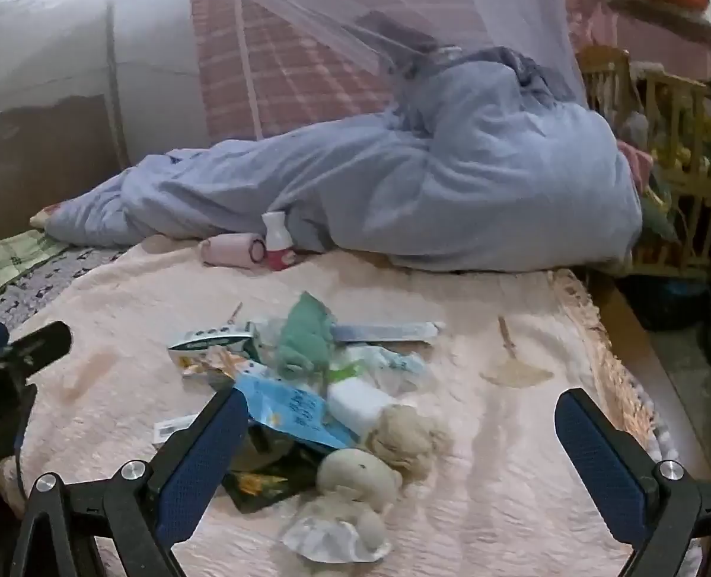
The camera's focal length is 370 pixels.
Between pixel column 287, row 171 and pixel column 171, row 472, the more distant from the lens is pixel column 287, row 171.
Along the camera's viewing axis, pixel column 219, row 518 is 9.4 inches out.
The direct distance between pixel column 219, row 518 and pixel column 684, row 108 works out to 48.4 inches.
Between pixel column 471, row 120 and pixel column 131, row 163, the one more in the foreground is pixel column 471, row 120.
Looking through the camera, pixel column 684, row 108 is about 23.1 inches away.
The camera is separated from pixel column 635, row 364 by 11.8 inches.
